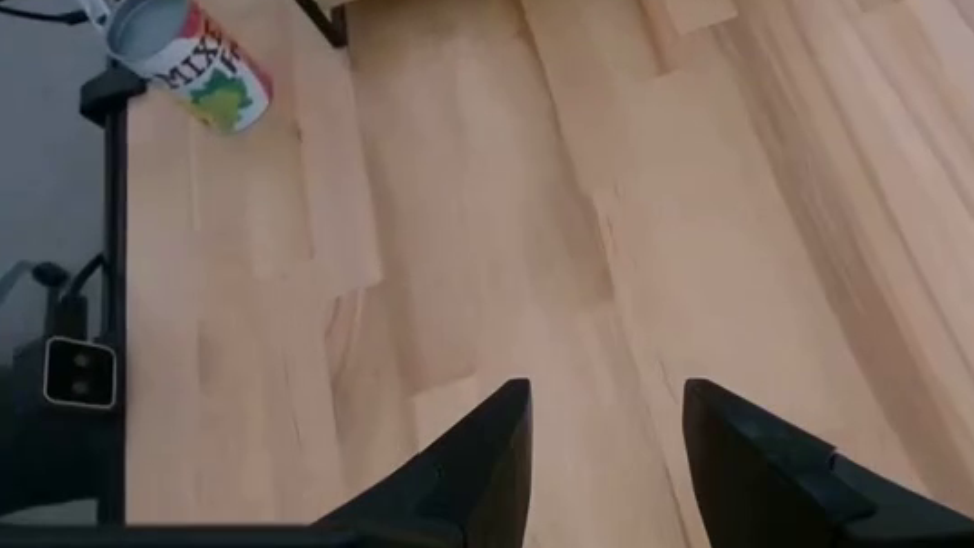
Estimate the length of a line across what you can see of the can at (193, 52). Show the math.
True size ≈ 5.5 cm
Opposite edges: (167, 89), (215, 23)
Size in the image = √((215 - 167)² + (89 - 23)²) = 82 px
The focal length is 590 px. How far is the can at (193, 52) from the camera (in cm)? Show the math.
Distance from the camera = focal length × true size / size in the image = 590 × 5.5 / 82 = 39.6 cm
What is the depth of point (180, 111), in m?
0.469
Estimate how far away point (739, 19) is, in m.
0.391
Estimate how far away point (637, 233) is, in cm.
35.9
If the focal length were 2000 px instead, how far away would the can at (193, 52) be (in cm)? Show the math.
Distance from the camera = focal length × true size / size in the image = 2000 × 5.5 / 82 = 134.1 cm
